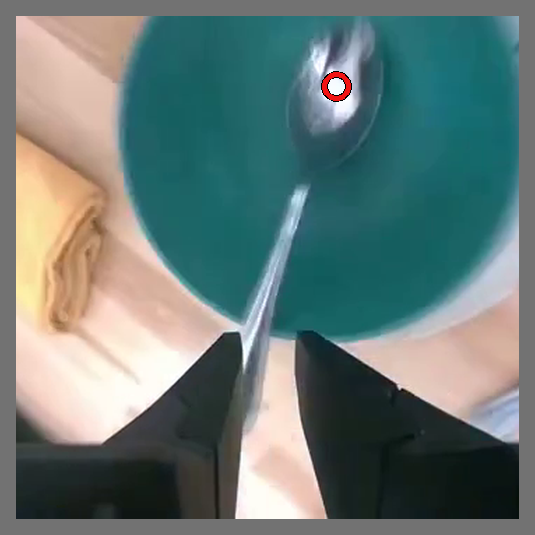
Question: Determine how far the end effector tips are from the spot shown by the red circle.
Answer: Approximately 13.1 cm

